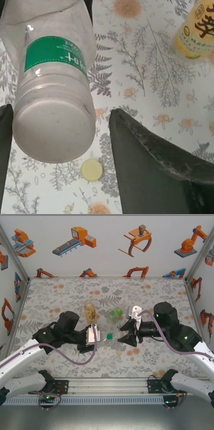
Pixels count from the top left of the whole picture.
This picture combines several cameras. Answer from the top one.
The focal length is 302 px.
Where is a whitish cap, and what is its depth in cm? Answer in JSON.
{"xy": [53, 125], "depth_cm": 13.8}
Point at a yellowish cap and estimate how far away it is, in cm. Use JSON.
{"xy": [89, 167], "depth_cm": 42.4}
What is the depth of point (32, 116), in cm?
13.5
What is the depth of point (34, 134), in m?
0.14
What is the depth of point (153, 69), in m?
0.48
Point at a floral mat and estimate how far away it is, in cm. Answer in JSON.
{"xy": [139, 68], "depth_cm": 47.7}
